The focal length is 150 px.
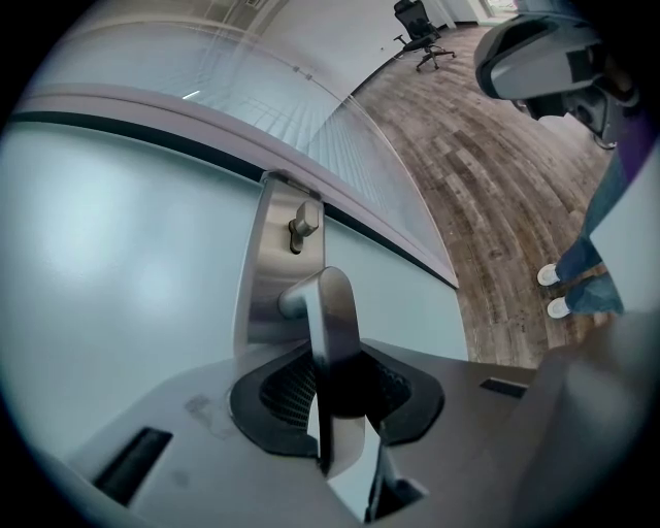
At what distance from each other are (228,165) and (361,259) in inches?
8.04

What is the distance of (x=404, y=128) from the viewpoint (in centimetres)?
131.0

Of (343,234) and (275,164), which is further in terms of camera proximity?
(343,234)

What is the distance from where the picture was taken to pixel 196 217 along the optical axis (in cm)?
9.9

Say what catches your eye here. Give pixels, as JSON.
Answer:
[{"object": "office chair", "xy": [417, 21]}, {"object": "lever", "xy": [333, 320]}]

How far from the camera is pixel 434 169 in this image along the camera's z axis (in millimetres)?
1003

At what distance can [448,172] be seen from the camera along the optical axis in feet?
3.003

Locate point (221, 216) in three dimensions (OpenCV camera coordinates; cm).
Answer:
(-9.6, -4.1, 11.5)

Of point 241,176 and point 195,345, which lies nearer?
point 195,345

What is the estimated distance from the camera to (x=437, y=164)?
98.7 cm

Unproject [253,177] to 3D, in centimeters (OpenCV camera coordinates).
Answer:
(-8.4, -9.1, 14.3)

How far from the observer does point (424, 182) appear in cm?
106.1

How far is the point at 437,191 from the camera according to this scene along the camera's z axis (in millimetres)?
965

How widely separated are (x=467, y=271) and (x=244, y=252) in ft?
3.379

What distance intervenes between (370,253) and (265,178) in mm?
188

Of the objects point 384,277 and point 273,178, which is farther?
point 384,277

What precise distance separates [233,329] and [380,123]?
102.89 inches

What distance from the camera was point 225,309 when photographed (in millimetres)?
96
